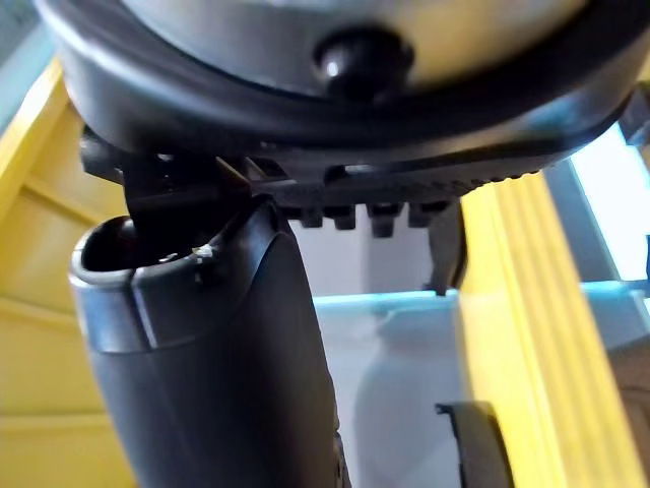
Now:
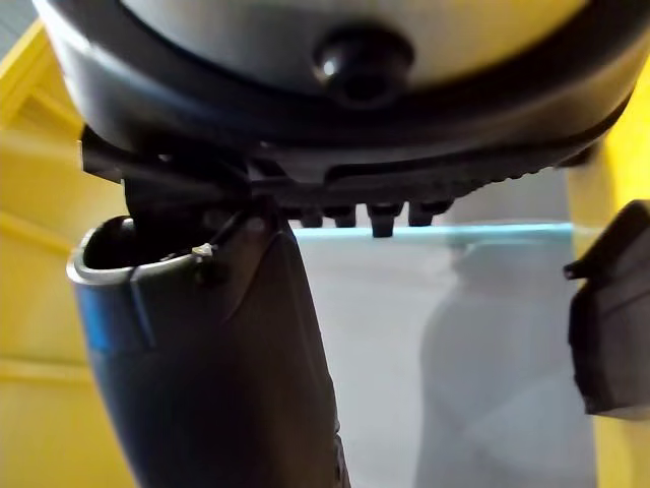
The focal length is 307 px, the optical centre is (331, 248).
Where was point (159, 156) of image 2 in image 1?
on the gripper
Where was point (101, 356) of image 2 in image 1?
on the gripper
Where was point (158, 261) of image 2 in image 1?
on the gripper
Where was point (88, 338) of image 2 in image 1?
on the gripper
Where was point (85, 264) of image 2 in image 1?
on the gripper
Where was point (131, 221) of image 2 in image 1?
on the gripper
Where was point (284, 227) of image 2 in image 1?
on the gripper
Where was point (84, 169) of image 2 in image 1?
on the gripper
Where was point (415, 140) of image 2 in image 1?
on the gripper
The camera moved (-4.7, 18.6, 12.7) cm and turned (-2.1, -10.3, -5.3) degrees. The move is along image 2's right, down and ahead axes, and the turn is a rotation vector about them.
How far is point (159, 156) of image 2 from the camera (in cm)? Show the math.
Match in image 1: it moves with the camera, so can't triangulate
Estimated depth ~ 5.9 cm
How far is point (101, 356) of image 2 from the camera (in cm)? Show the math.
Match in image 1: it moves with the camera, so can't triangulate
Estimated depth ~ 5.5 cm
